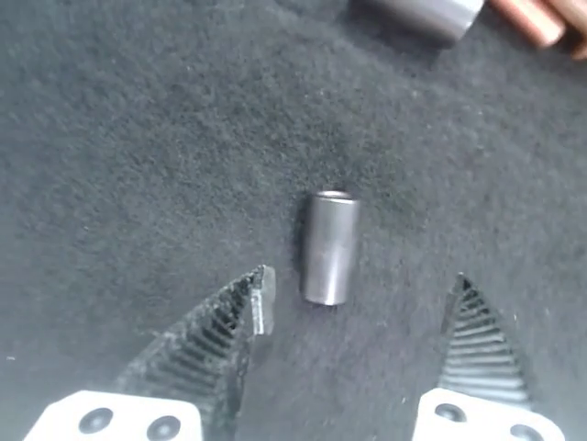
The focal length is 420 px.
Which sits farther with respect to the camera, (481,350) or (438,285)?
(438,285)

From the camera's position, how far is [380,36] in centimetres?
13.5

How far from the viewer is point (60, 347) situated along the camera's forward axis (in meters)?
0.160

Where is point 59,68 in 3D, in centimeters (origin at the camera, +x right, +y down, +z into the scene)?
(-7.7, -4.9, 14.0)

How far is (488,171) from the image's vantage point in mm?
141

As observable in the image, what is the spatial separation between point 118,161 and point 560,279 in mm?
160

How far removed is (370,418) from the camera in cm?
15.9

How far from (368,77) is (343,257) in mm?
62

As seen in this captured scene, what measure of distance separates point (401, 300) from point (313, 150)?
0.206 feet

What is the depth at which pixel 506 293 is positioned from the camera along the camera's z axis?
0.150 metres

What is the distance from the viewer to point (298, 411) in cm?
16.1

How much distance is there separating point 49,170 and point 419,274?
135mm

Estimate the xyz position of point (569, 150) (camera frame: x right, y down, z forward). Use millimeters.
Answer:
(92, -21, 138)

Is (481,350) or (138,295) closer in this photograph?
(481,350)

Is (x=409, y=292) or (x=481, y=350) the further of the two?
(x=409, y=292)

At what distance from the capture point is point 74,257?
6.00 inches

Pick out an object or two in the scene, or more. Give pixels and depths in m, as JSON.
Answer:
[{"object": "grey metal sleeve", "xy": [330, 246], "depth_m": 0.147}]

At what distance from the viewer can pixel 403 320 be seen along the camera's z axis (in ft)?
0.498
